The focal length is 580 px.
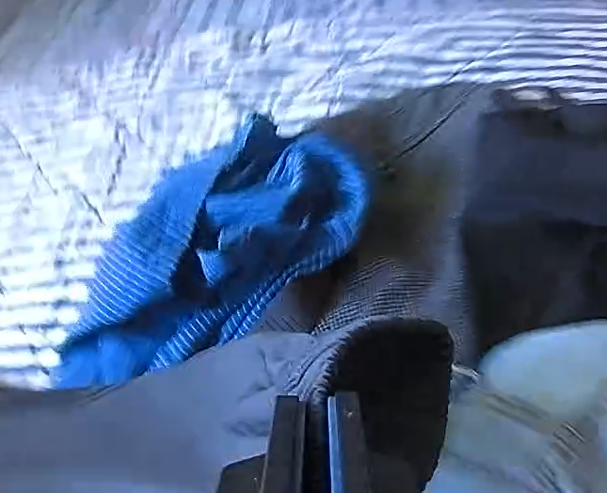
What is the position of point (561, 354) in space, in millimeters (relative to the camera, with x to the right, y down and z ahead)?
(119, 49, 246)

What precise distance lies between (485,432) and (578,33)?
21.24 inches

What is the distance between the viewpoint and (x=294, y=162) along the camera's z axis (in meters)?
0.358

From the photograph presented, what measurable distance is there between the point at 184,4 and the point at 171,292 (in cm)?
61.0

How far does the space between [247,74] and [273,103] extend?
6.9 cm

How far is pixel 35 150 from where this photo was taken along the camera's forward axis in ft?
1.976

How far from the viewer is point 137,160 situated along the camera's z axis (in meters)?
0.549

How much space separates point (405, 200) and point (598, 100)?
26.3cm

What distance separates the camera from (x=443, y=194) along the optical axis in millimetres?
391

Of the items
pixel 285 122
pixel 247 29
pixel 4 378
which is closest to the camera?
pixel 4 378

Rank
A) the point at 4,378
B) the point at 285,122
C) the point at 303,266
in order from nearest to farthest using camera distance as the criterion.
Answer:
the point at 303,266 → the point at 4,378 → the point at 285,122

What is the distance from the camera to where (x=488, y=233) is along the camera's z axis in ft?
1.134

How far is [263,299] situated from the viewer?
346 millimetres

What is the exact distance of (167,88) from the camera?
0.624 metres

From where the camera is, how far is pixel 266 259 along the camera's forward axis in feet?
1.109

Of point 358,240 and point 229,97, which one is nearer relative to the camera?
point 358,240

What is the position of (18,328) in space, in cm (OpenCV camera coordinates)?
(-24.0, 6.8, 44.4)

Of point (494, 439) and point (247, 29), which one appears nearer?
point (494, 439)

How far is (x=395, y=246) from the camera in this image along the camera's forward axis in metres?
0.369

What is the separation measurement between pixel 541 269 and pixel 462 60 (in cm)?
32.3

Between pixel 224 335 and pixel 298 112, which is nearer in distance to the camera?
pixel 224 335

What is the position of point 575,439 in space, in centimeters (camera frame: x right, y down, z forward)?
(11.2, 7.9, 21.1)

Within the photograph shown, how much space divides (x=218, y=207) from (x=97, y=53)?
20.63 inches
